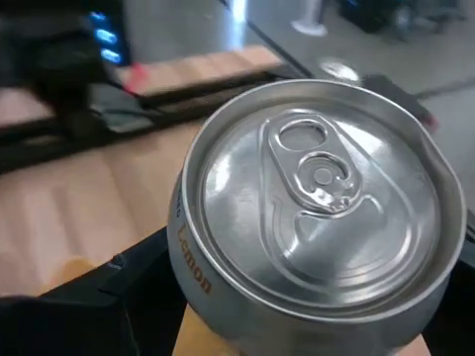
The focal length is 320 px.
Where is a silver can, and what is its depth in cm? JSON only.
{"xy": [316, 225], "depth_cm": 6.2}
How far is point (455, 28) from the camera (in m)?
3.56
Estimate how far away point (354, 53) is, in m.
2.78
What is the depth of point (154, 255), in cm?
7.4
